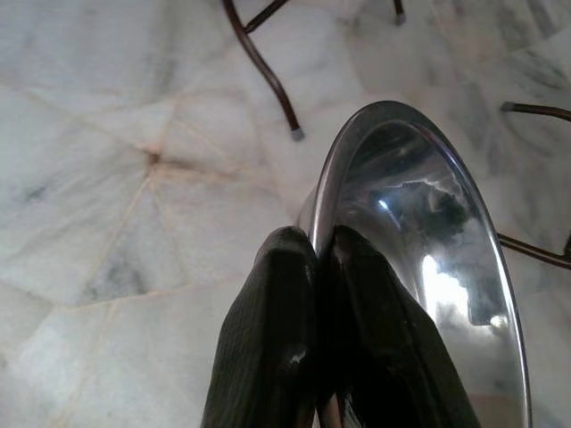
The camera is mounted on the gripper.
- From where this photo was taken, how far away is the spot at pixel (x=56, y=342)? Use a full sentence.
- From where the picture was taken, the spot at pixel (x=56, y=342) is about 616mm away.
- What's the z-distance of the spot at pixel (x=513, y=13) from the camera? Tell me briefly.
- The depth at the spot at pixel (x=513, y=13) is 1115mm.
- What's the z-distance of the spot at pixel (x=197, y=119) from the camera? Use a full sentence.
- The z-distance from the camera to the spot at pixel (x=197, y=119) is 796mm.
- What distance is the spot at pixel (x=41, y=287) from the camera at? Tell me briefly.
- The spot at pixel (x=41, y=287) sits 634mm from the camera.
- Next, the distance between the spot at pixel (x=41, y=287) and the spot at pixel (x=141, y=267). Use a full sentence.
- distance from the spot at pixel (x=41, y=287) to the spot at pixel (x=141, y=267) is roughly 168mm
